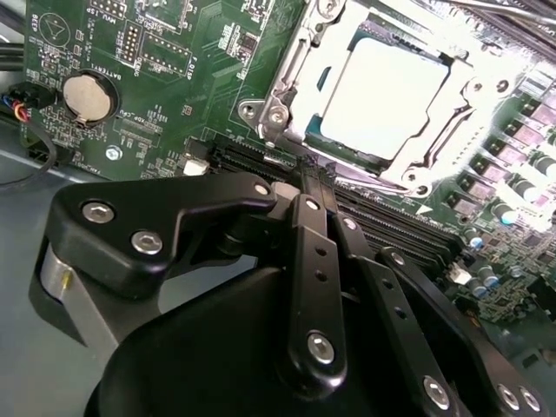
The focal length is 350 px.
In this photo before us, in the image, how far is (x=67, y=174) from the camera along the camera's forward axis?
0.547ft

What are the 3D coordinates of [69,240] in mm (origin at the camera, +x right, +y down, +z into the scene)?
(-41, 7, 68)

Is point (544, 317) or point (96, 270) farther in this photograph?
point (544, 317)

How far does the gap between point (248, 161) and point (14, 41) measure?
119 millimetres

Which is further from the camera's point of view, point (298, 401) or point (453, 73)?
point (453, 73)

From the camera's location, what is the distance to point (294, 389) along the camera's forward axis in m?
0.061

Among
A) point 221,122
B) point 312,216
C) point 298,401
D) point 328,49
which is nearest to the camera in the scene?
point 298,401

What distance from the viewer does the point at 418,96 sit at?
14.1 cm

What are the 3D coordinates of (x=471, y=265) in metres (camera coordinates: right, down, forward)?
(0.099, 0.030, 0.174)

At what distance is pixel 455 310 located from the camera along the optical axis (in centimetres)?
10.4

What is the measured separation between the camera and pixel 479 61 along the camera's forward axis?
13.9cm

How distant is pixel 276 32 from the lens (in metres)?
0.137

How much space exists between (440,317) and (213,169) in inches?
4.44

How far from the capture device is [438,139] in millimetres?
152

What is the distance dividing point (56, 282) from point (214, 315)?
0.114 ft

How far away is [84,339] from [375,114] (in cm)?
12.9

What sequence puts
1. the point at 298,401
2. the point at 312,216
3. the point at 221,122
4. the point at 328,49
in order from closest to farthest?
the point at 298,401 < the point at 312,216 < the point at 328,49 < the point at 221,122

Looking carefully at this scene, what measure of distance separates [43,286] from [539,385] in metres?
0.218

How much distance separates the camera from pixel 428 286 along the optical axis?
0.361ft

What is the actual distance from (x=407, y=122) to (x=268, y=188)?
73mm

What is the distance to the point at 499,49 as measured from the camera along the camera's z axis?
0.137 m

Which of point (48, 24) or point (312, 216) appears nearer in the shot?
point (312, 216)

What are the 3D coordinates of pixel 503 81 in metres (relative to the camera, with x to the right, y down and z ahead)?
(0.097, -0.053, 0.145)
